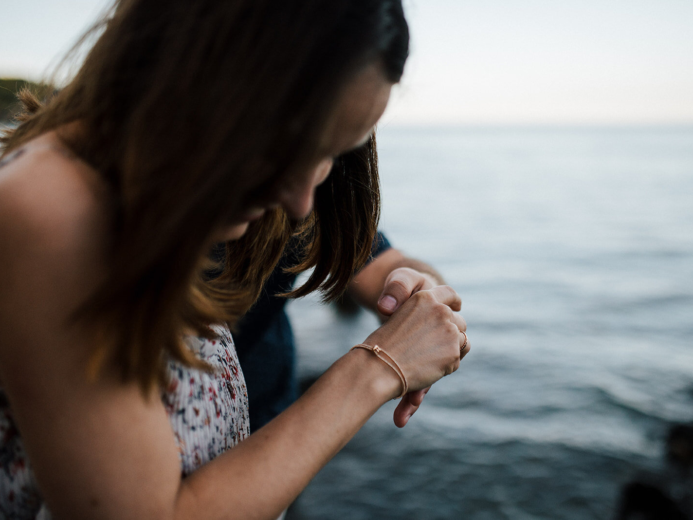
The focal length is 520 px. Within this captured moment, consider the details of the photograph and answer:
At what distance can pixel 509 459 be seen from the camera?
16.5ft

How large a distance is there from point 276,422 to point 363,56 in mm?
847

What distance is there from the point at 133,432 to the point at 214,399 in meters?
0.34

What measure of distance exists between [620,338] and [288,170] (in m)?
8.22

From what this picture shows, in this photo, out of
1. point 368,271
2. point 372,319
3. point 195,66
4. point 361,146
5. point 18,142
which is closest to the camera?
point 195,66

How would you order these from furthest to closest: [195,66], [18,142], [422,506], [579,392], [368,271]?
[579,392] > [422,506] > [368,271] > [18,142] > [195,66]

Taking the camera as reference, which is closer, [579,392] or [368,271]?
[368,271]

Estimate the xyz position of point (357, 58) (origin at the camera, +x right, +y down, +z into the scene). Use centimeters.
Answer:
(2, -39, 102)

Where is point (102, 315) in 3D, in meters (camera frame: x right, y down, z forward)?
(-0.43, 0.10, 0.94)

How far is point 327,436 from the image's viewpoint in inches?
49.5

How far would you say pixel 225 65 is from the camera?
36.8 inches

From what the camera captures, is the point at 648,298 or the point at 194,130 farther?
the point at 648,298

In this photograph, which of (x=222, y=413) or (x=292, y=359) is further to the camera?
(x=292, y=359)

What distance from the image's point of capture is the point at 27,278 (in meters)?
0.90

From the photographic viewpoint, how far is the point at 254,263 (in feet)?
5.82

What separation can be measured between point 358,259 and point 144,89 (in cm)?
108

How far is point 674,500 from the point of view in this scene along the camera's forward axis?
4.21 metres

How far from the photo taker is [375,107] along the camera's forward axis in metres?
1.14

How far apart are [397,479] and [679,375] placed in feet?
13.7

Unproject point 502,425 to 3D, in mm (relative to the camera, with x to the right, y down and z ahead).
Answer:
(1678, 1782, 5575)

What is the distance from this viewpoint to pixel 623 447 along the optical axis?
5.01 meters

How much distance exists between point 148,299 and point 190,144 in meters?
0.29

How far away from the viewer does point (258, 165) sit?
3.18 feet
